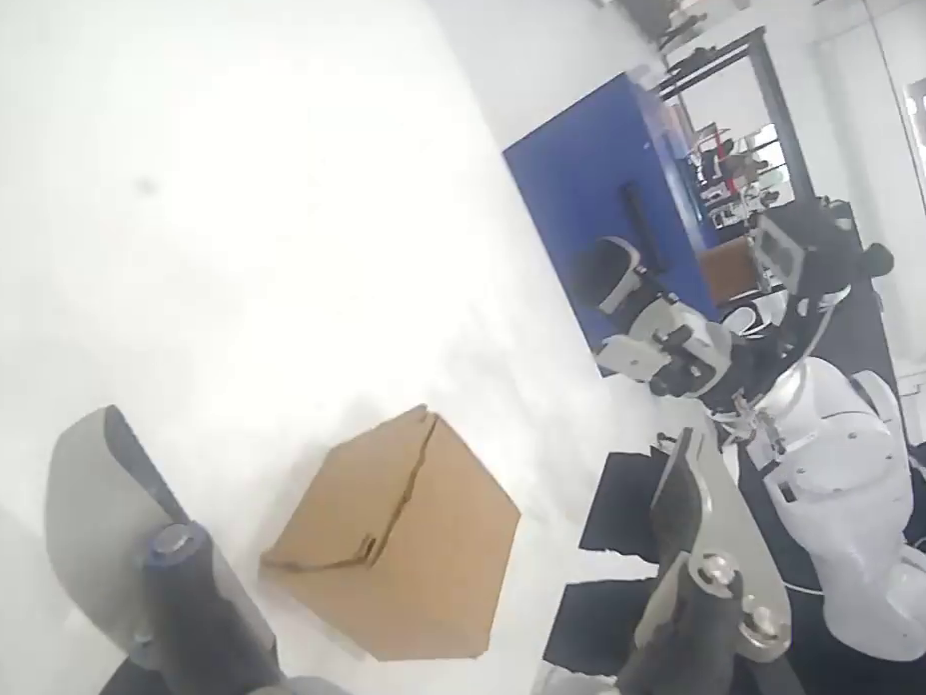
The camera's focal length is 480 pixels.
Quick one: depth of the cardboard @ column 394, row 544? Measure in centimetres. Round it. The cardboard @ column 394, row 544 sits about 19cm away.
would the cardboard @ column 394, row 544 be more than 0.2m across no
